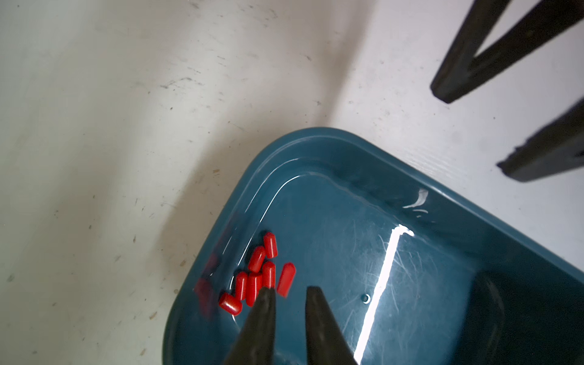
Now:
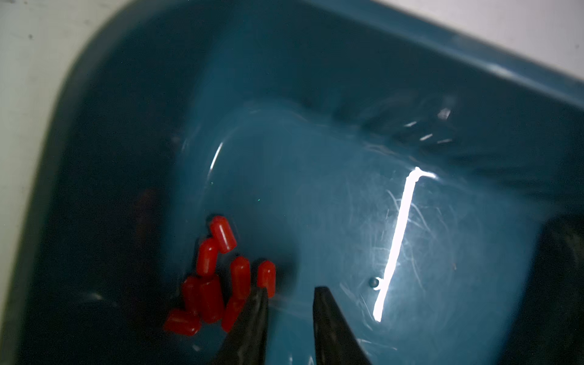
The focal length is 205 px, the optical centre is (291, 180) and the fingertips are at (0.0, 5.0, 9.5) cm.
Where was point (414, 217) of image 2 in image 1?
[395, 256]
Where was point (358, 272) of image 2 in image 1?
[354, 288]
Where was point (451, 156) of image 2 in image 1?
[419, 221]
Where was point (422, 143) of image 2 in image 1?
[403, 209]
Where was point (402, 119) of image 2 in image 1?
[391, 193]
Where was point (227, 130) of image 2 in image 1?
[286, 179]
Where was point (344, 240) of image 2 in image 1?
[348, 264]
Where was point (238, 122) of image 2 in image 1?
[293, 175]
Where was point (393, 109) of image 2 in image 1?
[387, 188]
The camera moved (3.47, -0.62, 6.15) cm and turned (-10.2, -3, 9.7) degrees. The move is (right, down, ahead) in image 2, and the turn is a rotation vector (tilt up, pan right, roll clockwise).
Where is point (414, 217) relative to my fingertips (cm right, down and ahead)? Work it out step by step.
In image 1: (395, 256)
Lens distortion: small, but non-square pixels can throw off triangulation
Depth ≈ 11.3 cm
Right of the camera = (x − centre x) × depth / focal length = (414 − 291) × 11.3 / 205 = 6.8 cm
Down from the camera = (y − centre y) × depth / focal length = (217 − 180) × 11.3 / 205 = 2.0 cm
From the fingertips = (right, down, depth) − fingertips = (6.8, 2.0, 11.3) − (0.0, 5.0, 9.5) = (6.8, -3.0, 1.8) cm
Is that point where the fingertips would close? no
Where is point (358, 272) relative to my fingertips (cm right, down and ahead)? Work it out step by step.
In image 1: (354, 288)
Lens distortion: small, but non-square pixels can throw off triangulation
Depth ≈ 11.6 cm
Right of the camera ≈ 3.8 cm
Down from the camera ≈ 4.9 cm
From the fingertips = (right, down, depth) − fingertips = (3.8, 4.9, 11.6) − (0.0, 5.0, 9.5) = (3.8, -0.1, 2.1) cm
Is that point where the fingertips would close? no
